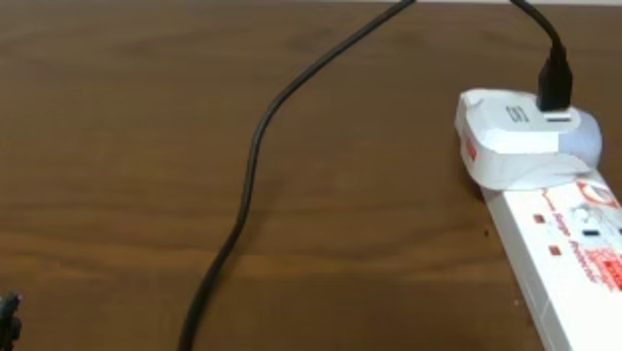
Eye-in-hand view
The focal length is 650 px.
The real-world distance between the spot at pixel (x=329, y=78) and the spot at pixel (x=92, y=250) is approximately 224 mm.
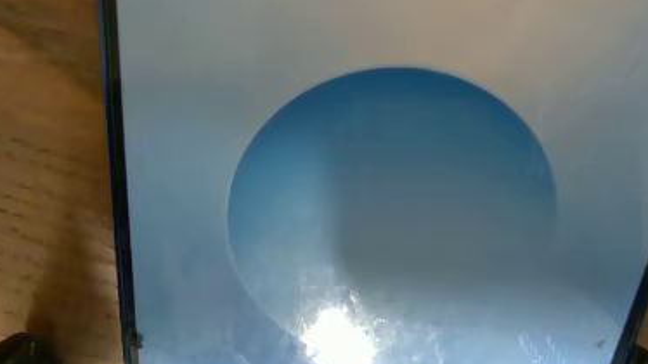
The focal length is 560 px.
The real-world distance between the spot at pixel (x=463, y=214) and the spot at pixel (x=555, y=19) is approximately 27 mm.
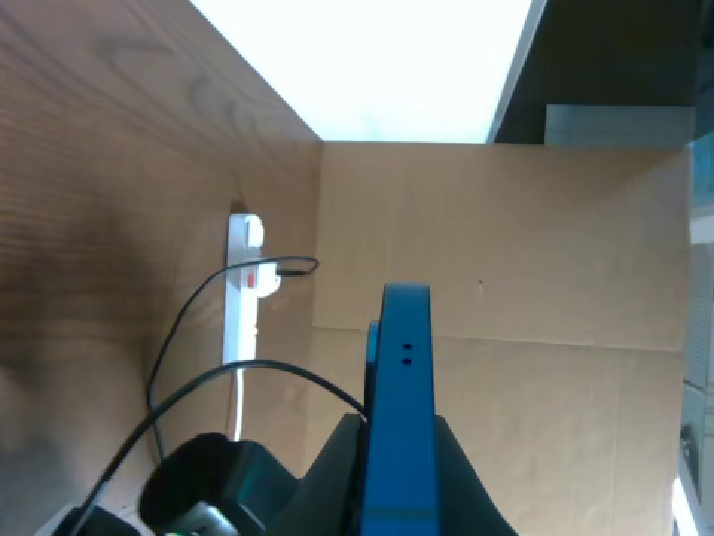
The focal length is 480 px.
The real-world distance between the spot at pixel (x=195, y=337) and the spot at pixel (x=705, y=206) is approximately 2146 mm.
